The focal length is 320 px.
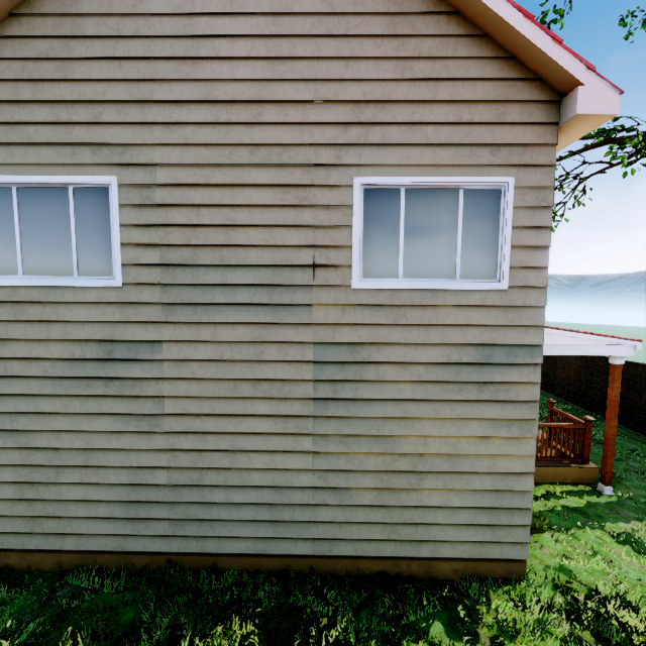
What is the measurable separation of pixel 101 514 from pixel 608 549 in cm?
762

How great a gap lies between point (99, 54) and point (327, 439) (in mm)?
5650

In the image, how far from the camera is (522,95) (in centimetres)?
394

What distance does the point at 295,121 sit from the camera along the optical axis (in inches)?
158

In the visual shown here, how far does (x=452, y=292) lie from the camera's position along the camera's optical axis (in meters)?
4.18

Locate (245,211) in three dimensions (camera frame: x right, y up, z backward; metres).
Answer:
(-0.99, 1.42, -4.12)

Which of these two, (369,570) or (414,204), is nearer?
(414,204)

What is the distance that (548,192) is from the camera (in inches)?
159

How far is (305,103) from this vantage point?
400 centimetres

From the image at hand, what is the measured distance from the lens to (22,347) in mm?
4324

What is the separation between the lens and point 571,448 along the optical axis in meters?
7.00

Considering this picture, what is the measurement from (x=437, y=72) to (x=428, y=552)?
247 inches

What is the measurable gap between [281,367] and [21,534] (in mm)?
4425

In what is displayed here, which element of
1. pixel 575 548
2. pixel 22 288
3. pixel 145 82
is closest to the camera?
pixel 145 82

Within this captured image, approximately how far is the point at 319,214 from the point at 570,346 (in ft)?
18.3

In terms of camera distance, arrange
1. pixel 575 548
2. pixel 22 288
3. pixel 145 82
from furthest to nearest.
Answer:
pixel 575 548
pixel 22 288
pixel 145 82

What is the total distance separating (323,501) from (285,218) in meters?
3.83

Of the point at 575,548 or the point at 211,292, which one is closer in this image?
the point at 211,292

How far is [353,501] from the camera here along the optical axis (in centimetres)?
444

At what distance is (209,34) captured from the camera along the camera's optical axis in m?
3.93

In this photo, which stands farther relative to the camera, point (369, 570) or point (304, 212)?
point (369, 570)

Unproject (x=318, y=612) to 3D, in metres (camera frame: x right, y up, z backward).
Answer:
(-0.06, -3.61, -4.04)

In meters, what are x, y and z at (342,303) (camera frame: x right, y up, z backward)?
(0.26, 0.26, -4.20)
